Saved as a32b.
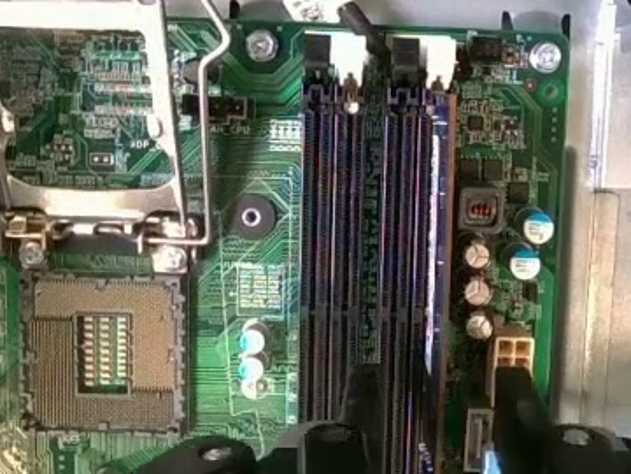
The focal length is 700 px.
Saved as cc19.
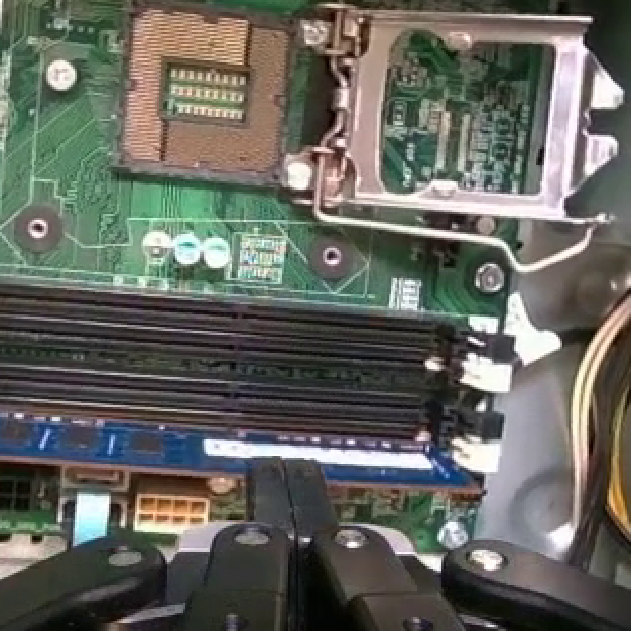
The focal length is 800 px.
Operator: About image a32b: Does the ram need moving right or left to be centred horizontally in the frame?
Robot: left
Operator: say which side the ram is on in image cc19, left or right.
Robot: left
